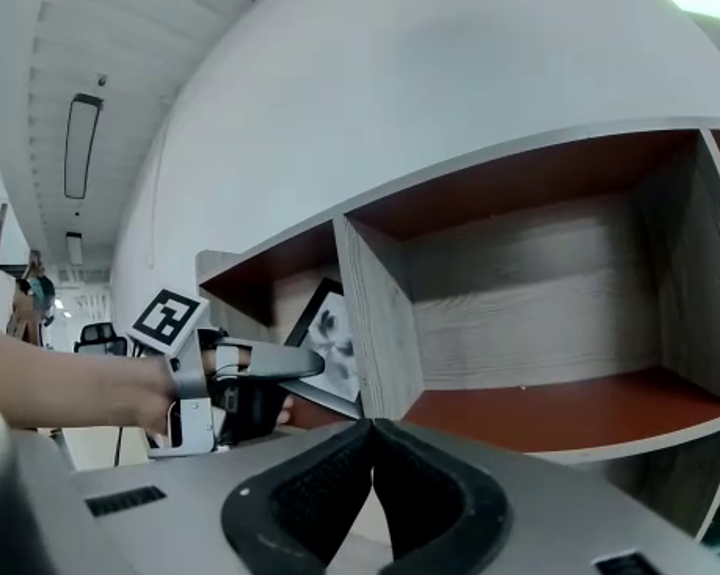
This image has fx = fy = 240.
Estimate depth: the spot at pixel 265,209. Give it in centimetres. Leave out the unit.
48.3
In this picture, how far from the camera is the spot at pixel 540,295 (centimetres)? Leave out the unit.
22.5
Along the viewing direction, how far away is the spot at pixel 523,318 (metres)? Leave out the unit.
0.234
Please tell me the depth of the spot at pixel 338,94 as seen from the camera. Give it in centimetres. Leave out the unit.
39.2
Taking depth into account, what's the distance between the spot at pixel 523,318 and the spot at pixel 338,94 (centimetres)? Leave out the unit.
49.5
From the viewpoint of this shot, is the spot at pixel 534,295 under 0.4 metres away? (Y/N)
Y
